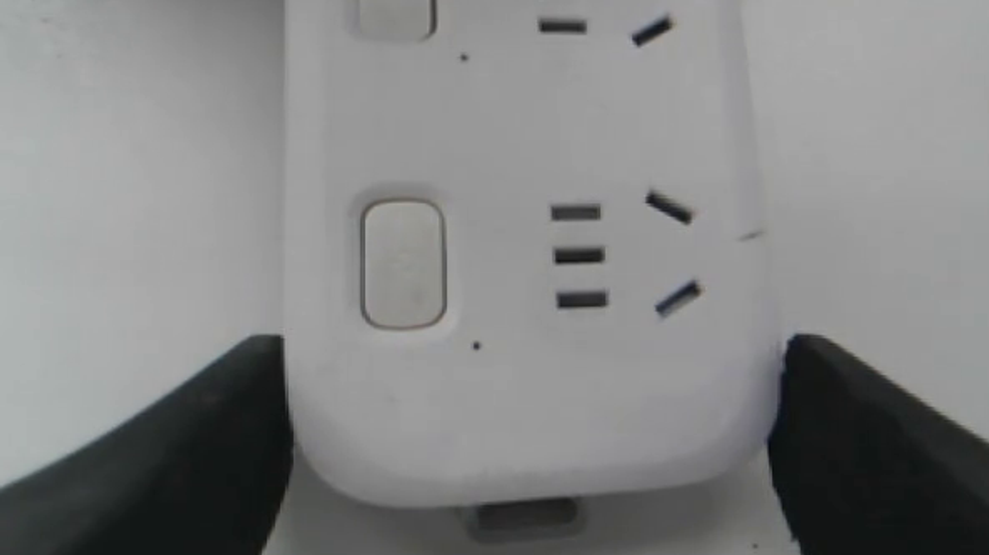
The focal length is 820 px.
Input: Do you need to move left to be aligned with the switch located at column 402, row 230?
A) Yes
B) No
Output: A) Yes
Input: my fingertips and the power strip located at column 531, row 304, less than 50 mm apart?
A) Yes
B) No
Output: A) Yes
